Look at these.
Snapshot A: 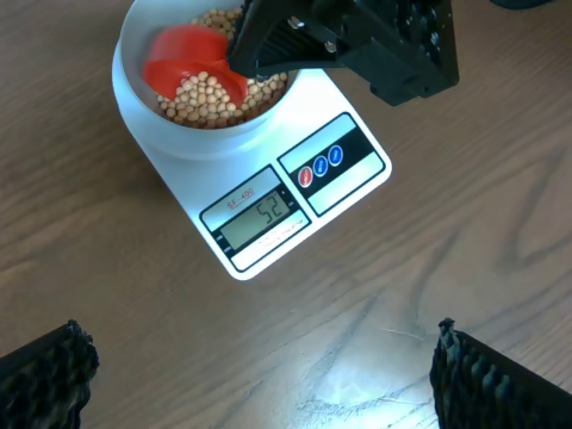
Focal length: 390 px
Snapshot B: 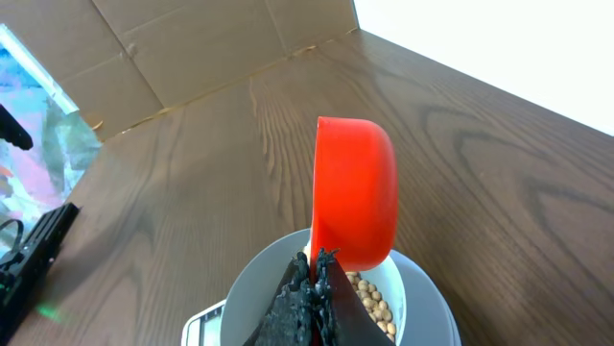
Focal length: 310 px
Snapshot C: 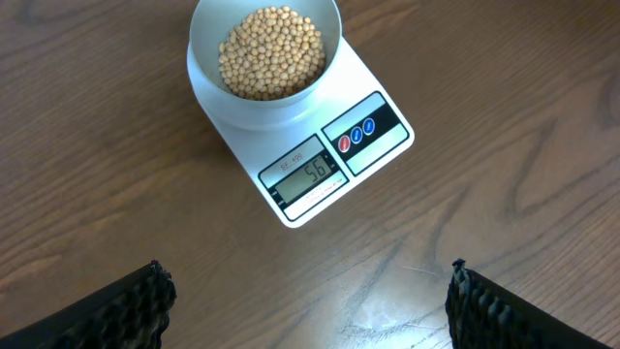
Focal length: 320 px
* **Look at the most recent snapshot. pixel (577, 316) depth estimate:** 0.288 m
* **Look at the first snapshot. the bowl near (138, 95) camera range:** 0.238 m
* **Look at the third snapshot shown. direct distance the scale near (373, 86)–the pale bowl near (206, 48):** 0.154 m
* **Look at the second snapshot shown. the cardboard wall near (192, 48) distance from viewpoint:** 0.817 m
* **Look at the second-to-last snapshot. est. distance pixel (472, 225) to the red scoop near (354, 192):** 0.235 m
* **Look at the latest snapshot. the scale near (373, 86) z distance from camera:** 0.302 m
